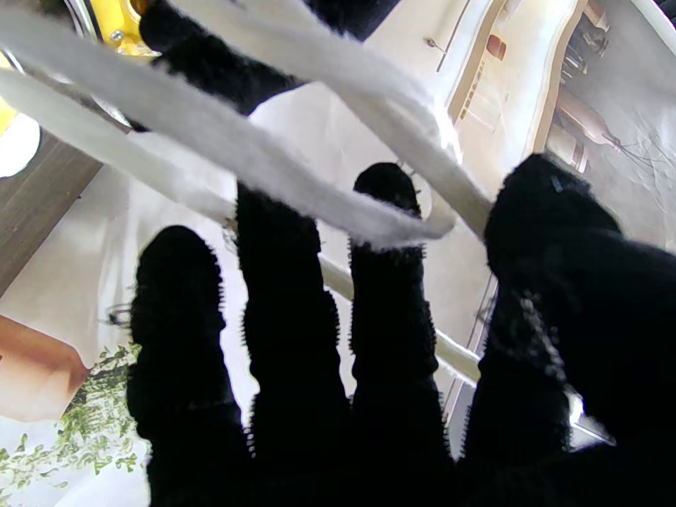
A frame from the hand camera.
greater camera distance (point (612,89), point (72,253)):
Point (612,89).
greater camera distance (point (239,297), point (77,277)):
Point (239,297).
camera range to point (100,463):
40.5 centimetres.
